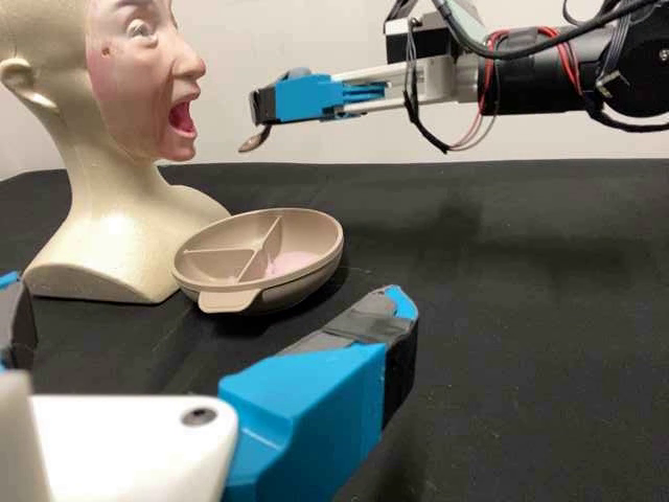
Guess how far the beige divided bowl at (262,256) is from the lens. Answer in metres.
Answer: 0.478 m
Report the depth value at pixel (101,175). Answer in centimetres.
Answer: 48.6 cm
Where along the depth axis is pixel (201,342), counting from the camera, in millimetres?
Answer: 408 mm
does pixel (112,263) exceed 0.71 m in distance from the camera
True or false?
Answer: False
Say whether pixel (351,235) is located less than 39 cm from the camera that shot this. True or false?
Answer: False
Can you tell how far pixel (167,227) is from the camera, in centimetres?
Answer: 52.1 cm
